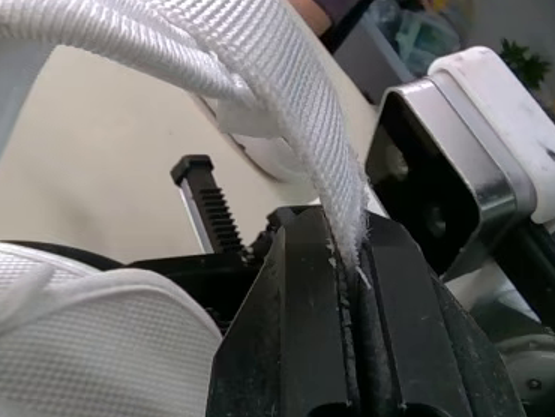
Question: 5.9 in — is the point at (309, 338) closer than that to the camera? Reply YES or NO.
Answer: YES

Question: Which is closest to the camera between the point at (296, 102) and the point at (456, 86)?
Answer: the point at (296, 102)

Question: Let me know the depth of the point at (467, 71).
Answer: approx. 5.4 in

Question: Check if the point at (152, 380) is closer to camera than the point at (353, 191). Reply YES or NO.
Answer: NO

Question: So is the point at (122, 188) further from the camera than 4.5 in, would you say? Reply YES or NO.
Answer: YES

